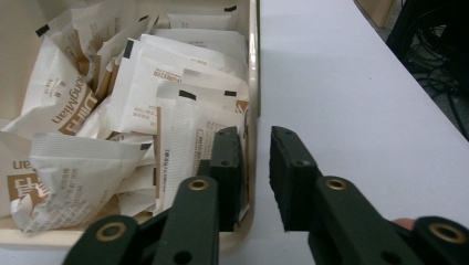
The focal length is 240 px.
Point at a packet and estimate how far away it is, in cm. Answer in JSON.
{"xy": [83, 166], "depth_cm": 10.7}
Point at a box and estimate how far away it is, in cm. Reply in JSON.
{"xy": [24, 14], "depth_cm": 13.7}
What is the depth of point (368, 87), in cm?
22.6
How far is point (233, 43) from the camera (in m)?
0.167
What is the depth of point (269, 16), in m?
0.346
